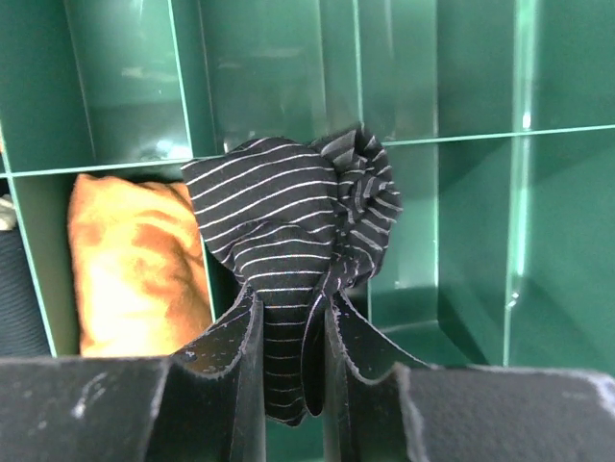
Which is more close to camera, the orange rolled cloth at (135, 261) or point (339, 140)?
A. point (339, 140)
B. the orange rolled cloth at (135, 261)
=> A
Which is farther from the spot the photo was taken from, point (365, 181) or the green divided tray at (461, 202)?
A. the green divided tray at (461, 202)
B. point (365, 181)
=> A
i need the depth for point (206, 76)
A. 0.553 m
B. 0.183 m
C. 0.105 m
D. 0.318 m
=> B
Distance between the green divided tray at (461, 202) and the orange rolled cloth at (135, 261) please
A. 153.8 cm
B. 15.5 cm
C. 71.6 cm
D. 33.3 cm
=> B
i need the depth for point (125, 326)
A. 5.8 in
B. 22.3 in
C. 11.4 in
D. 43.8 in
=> A
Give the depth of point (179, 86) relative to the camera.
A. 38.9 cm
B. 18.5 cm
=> B
